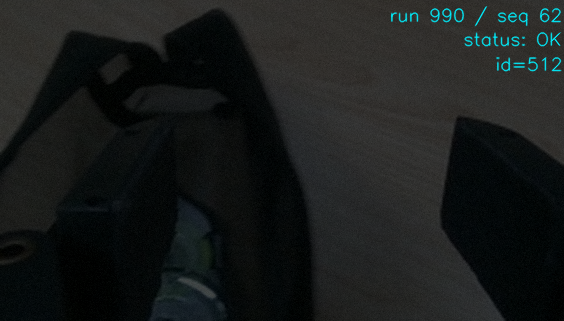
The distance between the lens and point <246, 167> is 22.4 centimeters.
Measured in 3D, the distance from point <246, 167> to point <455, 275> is 9.5 centimeters.
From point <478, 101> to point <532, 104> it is 2.4 centimeters.
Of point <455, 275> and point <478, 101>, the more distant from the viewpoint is point <478, 101>.
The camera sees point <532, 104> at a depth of 23.7 centimeters.
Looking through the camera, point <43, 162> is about 22.6 centimeters away.
